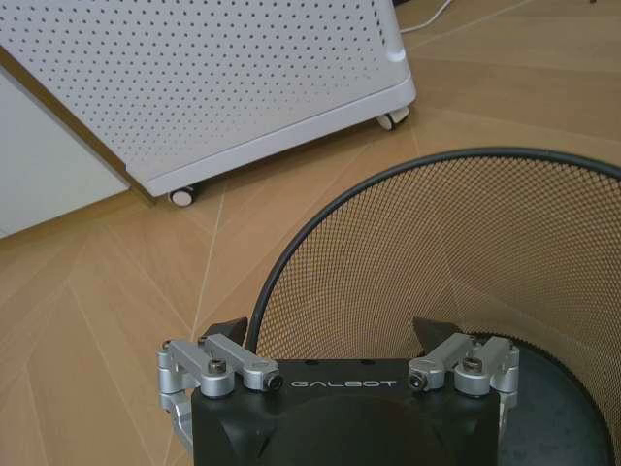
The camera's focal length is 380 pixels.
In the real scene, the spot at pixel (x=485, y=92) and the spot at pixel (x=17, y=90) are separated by 30.7 in, point to point.
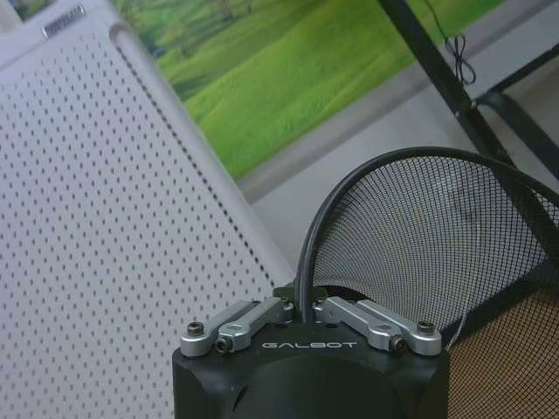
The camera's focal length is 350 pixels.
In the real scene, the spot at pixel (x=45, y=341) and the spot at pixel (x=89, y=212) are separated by 7.9 in, point to point.
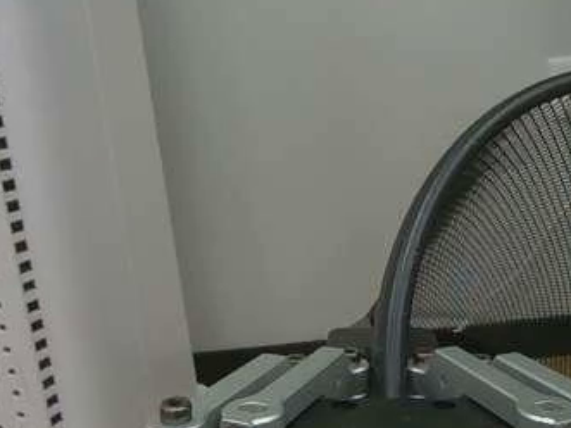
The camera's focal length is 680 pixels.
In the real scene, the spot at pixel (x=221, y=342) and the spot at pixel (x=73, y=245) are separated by 22.6 in, point to point.
